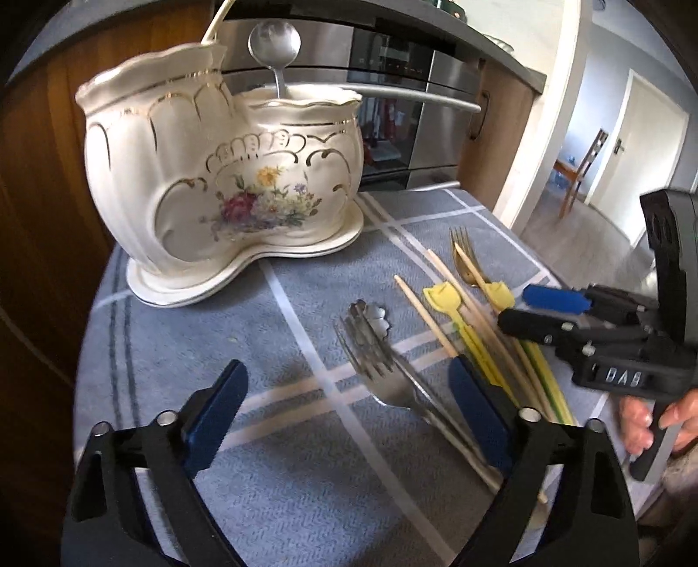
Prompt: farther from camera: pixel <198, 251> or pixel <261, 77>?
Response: pixel <261, 77>

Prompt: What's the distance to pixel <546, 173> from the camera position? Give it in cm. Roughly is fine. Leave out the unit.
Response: 86

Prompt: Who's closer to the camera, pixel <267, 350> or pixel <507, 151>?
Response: pixel <267, 350>

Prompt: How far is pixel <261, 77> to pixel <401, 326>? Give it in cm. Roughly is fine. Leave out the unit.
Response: 34

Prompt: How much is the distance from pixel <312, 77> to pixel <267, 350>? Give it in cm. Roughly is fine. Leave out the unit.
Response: 37

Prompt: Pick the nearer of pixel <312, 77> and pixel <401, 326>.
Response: pixel <401, 326>

